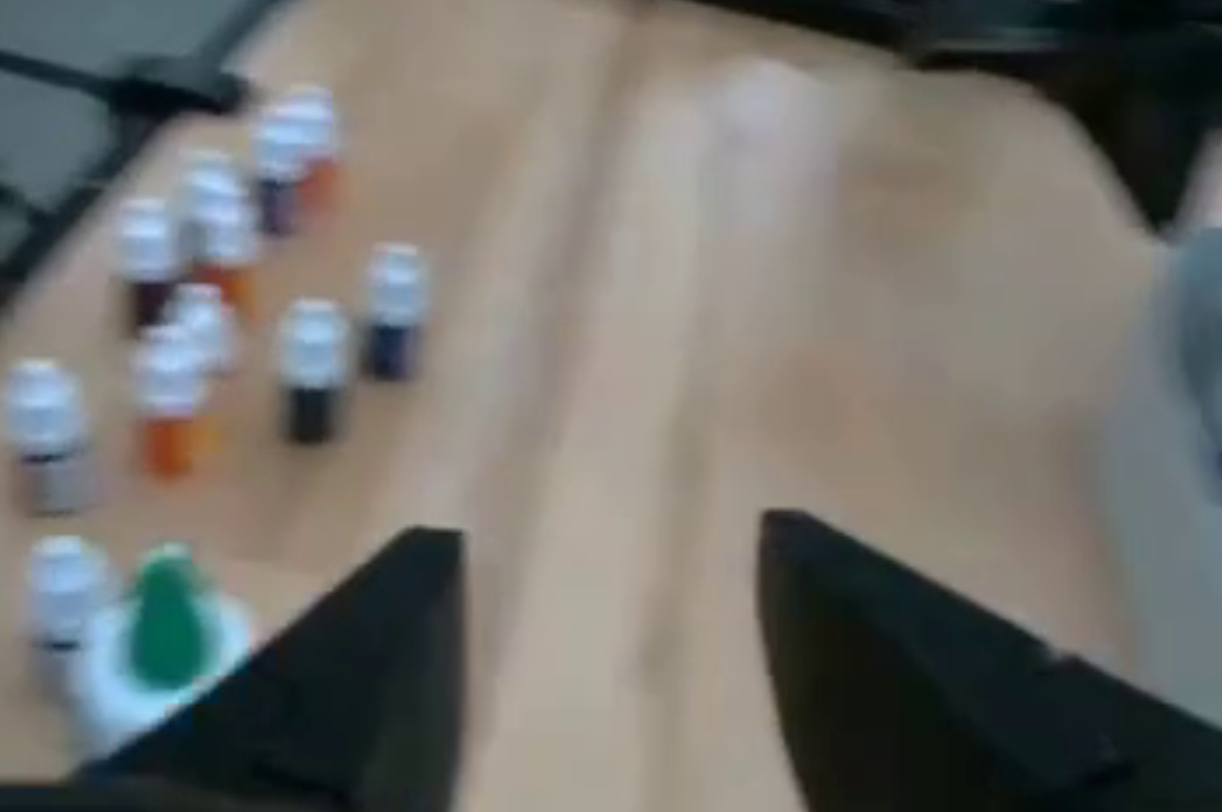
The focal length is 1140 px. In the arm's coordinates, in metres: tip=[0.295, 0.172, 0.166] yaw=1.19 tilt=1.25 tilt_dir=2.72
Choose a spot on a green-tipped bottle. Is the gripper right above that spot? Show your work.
Green-tipped bottle: pixel (169, 638)
Where the gripper would land: below the picture
Offset right in the picture ≈ -0.056 m
Offset up in the picture ≈ 0.035 m
Picture right, in the arm's axes = (cos(yaw), sin(yaw)) = (cos(1.19), sin(1.19)) = (0.372, 0.928)
Picture up, in the arm's axes = (-sin(yaw), cos(yaw)) = (-0.928, 0.372)
Move = offset right · picture right + offset up · picture up = -0.056 · (0.372, 0.928) + 0.035 · (-0.928, 0.372) = (-0.053, -0.039) m
Target = tip + move = (0.295, 0.172) + (-0.053, -0.039) = (0.242, 0.133) m
Distance to move = √((-0.053)² + (-0.039)²) = 0.066 m
Lined up (within 0.02 m)? 0.066 ≥ 0.02, so no
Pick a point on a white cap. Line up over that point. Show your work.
White cap: pixel (309, 337)
Where the gripper would land: below the picture
Offset right in the picture ≈ -0.054 m
Offset up in the picture ≈ 0.186 m
Picture right, in the arm's axes = (cos(yaw), sin(yaw)) = (cos(1.19), sin(1.19)) = (0.372, 0.928)
Picture up, in the arm's axes = (-sin(yaw), cos(yaw)) = (-0.928, 0.372)
Move = offset right · picture right + offset up · picture up = -0.054 · (0.372, 0.928) + 0.186 · (-0.928, 0.372) = (-0.193, 0.019) m
Target = tip + move = (0.295, 0.172) + (-0.193, 0.019) = (0.102, 0.191) m
Distance to move = √((-0.193)² + 0.019²) = 0.194 m
Lined up already (within 0.02 m)? 0.194 ≥ 0.02, so no
